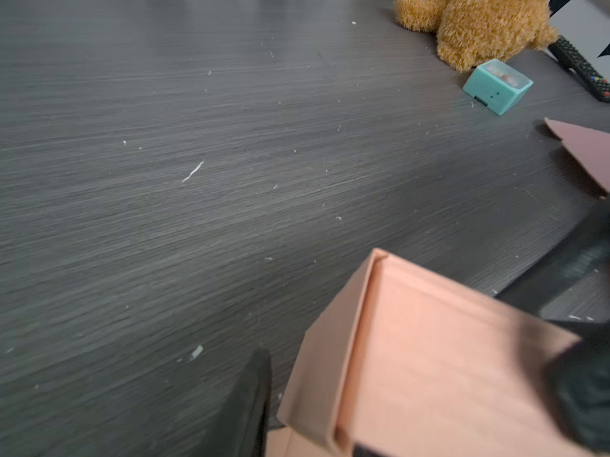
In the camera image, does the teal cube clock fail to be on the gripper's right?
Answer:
no
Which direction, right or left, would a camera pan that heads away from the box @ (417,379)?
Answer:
left
